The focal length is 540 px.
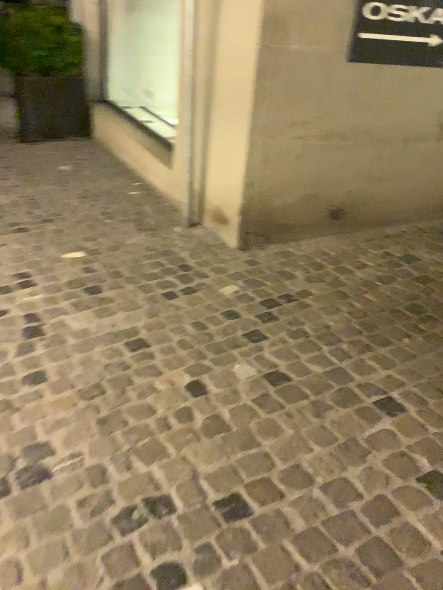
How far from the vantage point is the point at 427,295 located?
8.46ft

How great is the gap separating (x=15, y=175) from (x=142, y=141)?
42.2 inches

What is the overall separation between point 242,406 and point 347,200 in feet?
5.67

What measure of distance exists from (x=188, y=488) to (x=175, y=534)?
0.51ft

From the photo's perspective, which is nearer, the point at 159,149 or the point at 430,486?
the point at 430,486

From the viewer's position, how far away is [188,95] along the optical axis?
10.7 feet

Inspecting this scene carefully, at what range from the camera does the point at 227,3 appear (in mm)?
2733

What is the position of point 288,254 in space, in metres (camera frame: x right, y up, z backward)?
(0.37, 0.22, -3.01)

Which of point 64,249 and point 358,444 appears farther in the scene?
point 64,249

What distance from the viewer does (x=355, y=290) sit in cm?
262

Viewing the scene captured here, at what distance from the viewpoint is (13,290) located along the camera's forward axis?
2.61 meters

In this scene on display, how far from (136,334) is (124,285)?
481mm

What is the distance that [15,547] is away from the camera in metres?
1.37

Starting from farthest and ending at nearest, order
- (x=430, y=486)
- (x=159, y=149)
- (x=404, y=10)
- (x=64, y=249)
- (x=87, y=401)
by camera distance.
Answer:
(x=159, y=149) → (x=64, y=249) → (x=404, y=10) → (x=87, y=401) → (x=430, y=486)

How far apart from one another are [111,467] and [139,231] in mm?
1957

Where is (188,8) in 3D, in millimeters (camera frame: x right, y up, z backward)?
(-193, 1671, -3116)

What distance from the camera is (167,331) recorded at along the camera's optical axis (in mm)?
2276

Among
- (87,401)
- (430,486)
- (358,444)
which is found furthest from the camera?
(87,401)

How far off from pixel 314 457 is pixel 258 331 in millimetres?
723

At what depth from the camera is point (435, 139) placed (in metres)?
3.10

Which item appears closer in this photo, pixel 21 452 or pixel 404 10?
pixel 21 452

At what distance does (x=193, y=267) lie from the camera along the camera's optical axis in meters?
2.86

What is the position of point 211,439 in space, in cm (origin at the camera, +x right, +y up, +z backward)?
(-3, -45, -172)
